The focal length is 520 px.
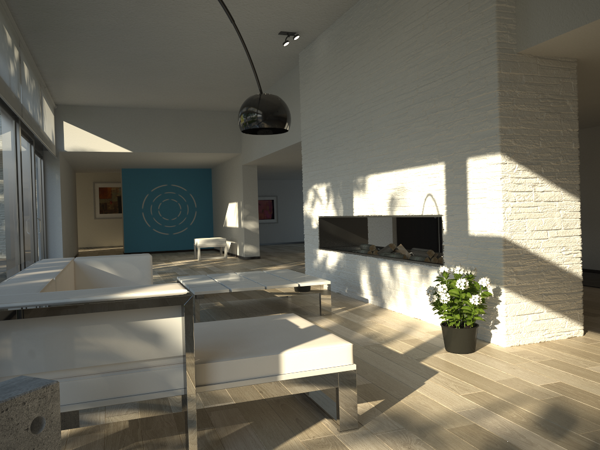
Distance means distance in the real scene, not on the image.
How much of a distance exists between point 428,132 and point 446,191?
531mm

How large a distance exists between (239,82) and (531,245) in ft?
19.5

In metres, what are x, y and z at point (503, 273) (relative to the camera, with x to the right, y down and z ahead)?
(1.34, 0.37, 3.43)

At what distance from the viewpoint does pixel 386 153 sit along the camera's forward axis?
4807 millimetres

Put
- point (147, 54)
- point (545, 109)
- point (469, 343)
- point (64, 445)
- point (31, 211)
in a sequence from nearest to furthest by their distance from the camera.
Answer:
point (64, 445)
point (469, 343)
point (545, 109)
point (147, 54)
point (31, 211)

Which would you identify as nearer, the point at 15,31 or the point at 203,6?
the point at 203,6

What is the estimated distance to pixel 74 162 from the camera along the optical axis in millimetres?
11372

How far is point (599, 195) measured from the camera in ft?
22.4

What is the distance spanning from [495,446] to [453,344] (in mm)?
1324

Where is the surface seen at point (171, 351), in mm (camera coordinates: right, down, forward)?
(-480, 500, 1946)

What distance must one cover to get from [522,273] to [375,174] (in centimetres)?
190

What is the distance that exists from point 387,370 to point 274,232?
12.7 m

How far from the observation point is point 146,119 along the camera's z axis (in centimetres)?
1007

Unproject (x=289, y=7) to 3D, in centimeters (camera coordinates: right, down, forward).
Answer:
(-11, -217, 535)

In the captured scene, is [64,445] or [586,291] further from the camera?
[586,291]

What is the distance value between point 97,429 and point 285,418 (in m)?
0.83

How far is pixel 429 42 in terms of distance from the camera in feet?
13.5

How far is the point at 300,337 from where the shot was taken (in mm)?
2326

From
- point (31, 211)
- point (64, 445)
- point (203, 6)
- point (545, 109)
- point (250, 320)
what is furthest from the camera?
point (31, 211)

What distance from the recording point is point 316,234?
651 centimetres

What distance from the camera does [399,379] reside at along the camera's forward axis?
2852 millimetres

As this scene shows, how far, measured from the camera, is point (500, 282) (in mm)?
3444
